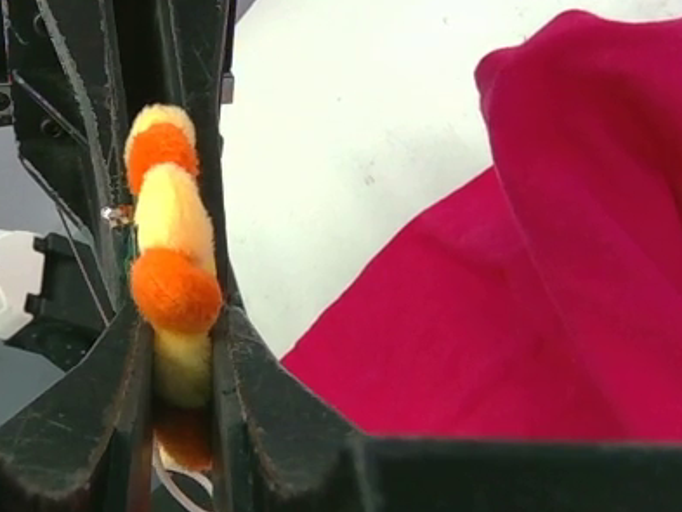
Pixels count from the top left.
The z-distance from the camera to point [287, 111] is 617 millimetres.
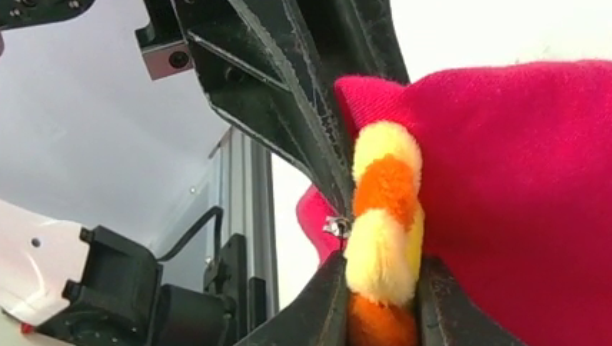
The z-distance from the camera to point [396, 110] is 140 millimetres.
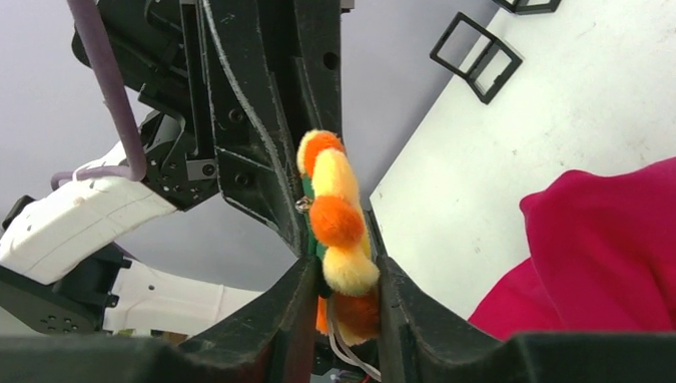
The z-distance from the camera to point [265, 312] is 90 millimetres.
